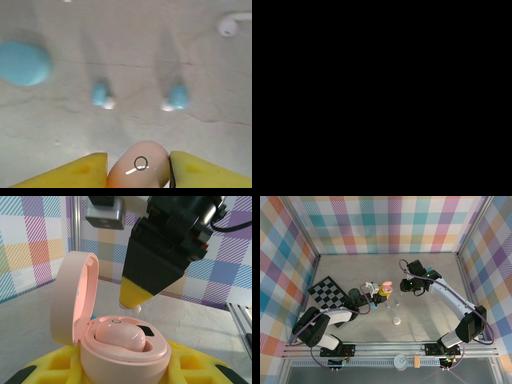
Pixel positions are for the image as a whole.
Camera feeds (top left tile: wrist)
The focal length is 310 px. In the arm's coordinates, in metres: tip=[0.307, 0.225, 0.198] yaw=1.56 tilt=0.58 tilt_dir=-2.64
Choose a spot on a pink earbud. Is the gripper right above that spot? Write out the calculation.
Pink earbud: pixel (138, 173)
Where the gripper would land: (137, 169)
Gap right in the image: about 0.003 m
Gap up in the image: about 0.003 m
Image right, in the arm's axes = (cos(yaw), sin(yaw)) = (cos(1.56), sin(1.56)) = (0.011, 1.000)
Image up, in the arm's axes = (-sin(yaw), cos(yaw)) = (-1.000, 0.011)
Move = gap right * image right + gap up * image up = 0.003 * (0.011, 1.000) + 0.003 * (-1.000, 0.011) = (-0.003, 0.003) m
New position = tip + move = (0.307, 0.225) + (-0.003, 0.003) = (0.304, 0.228) m
Length of the move = sqrt((-0.003)^2 + 0.003^2) = 0.004 m
Lined up (within 0.02 m)? 0.004 < 0.02, so yes
